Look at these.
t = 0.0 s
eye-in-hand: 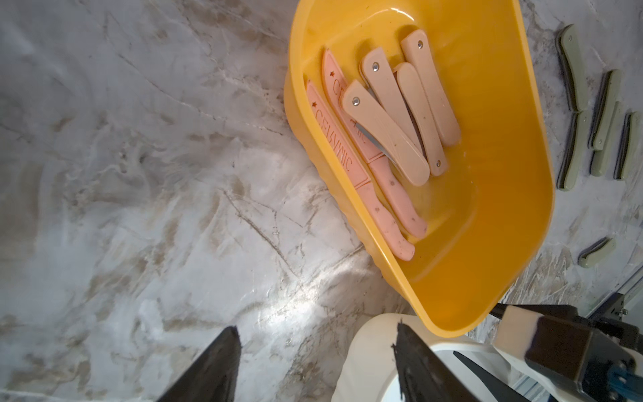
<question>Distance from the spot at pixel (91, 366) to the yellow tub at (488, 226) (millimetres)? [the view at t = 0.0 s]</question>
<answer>339 millimetres</answer>
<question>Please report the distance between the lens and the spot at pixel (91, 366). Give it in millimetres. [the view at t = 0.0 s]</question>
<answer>146 millimetres</answer>
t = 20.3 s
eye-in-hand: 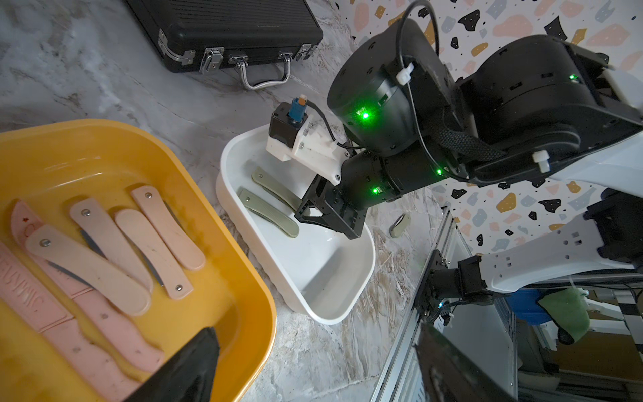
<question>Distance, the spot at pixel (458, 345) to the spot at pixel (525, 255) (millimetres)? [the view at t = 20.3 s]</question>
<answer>311 millimetres</answer>
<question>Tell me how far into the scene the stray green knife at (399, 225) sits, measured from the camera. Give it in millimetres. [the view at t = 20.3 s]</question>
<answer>530 millimetres</answer>
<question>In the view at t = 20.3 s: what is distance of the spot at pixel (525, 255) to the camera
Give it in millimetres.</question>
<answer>387 millimetres</answer>
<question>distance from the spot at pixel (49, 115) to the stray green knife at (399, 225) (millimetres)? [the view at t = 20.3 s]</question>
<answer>558 millimetres</answer>
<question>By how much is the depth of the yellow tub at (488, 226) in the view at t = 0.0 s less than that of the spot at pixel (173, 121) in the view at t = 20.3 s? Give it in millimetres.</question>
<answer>49 millimetres</answer>
